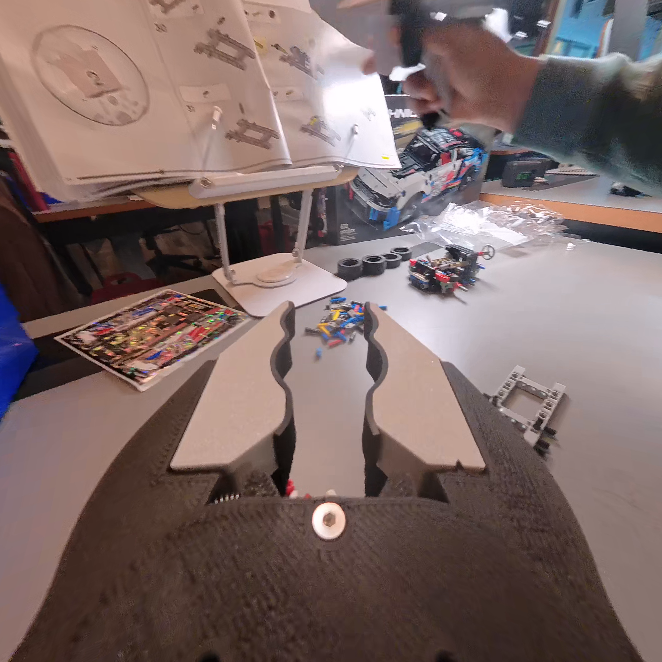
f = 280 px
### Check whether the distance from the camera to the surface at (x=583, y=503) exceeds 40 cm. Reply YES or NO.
NO

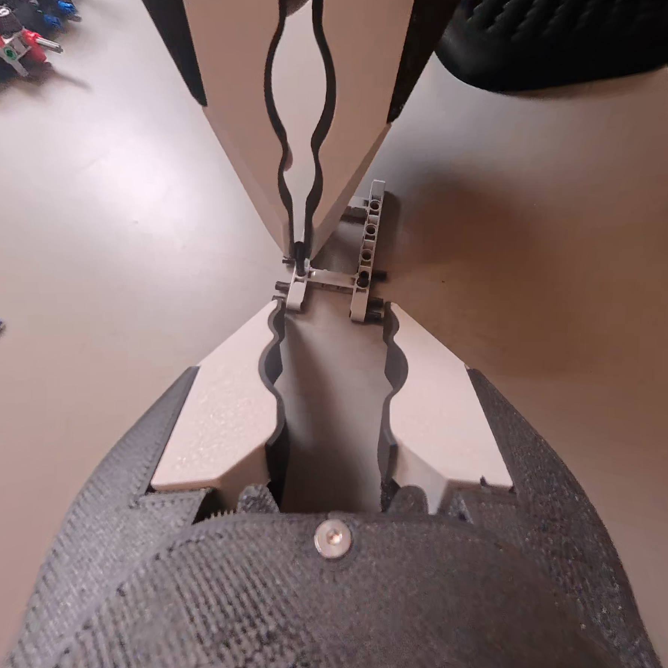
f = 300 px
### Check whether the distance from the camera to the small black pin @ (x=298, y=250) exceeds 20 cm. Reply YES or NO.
NO

